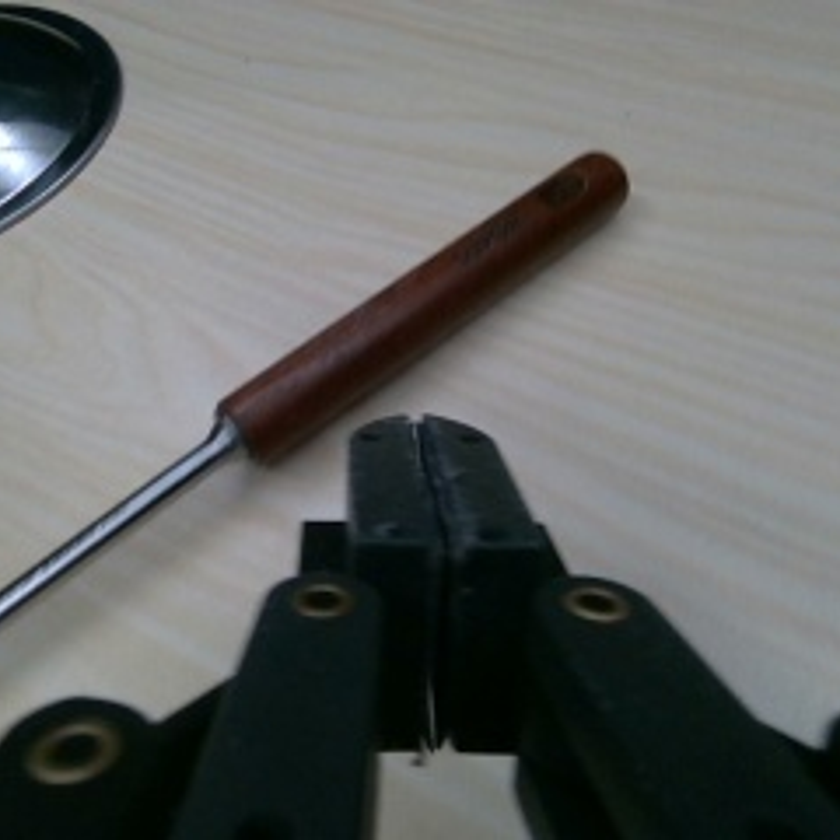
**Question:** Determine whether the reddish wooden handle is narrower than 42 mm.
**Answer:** Yes

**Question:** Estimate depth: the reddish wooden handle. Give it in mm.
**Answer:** About 177 mm from the camera.

